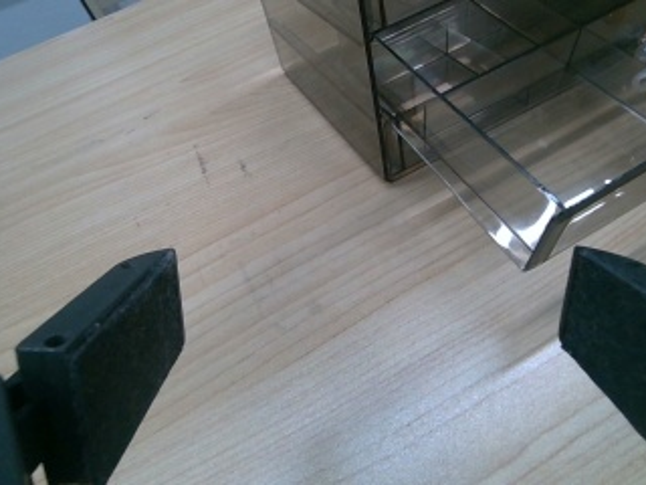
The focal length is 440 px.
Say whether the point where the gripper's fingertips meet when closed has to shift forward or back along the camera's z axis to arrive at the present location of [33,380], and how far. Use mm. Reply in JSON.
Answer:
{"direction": "back", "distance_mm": 54}

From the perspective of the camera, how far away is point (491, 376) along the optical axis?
0.482 ft

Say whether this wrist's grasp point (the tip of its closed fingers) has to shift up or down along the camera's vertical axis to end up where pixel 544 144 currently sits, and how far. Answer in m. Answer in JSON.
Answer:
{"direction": "up", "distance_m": 0.052}

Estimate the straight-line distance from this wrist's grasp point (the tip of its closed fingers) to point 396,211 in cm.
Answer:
9.1

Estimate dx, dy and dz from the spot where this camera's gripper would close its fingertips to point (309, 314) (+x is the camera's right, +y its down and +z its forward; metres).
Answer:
(-0.016, 0.022, 0.063)

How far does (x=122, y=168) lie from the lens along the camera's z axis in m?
0.261

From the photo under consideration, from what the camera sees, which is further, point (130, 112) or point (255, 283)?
point (130, 112)

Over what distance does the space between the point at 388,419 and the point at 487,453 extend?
0.103 feet

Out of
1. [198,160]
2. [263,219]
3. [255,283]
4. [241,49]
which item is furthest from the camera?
[241,49]

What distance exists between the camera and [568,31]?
0.194 metres

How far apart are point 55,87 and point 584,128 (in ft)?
1.218

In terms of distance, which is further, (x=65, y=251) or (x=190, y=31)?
(x=190, y=31)

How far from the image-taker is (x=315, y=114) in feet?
0.836

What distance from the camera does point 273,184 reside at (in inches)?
8.88

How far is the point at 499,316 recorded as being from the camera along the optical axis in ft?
0.522

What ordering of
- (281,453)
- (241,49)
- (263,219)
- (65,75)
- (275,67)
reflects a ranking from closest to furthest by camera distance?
1. (281,453)
2. (263,219)
3. (275,67)
4. (241,49)
5. (65,75)

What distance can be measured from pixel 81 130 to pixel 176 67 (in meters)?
0.083

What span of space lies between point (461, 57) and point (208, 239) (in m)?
0.138

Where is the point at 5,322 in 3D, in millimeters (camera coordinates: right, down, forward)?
(-151, 38, 205)

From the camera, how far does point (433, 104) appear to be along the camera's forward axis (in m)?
0.150

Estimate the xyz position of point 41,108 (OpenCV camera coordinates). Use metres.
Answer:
(-0.215, -0.103, 0.330)

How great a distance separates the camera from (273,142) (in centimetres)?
24.7

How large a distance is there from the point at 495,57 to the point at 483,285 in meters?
0.098

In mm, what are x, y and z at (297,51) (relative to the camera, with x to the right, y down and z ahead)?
(-14, -103, 235)

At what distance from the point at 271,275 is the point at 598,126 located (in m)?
0.167

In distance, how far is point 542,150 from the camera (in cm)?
20.2

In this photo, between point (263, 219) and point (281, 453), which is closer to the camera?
point (281, 453)
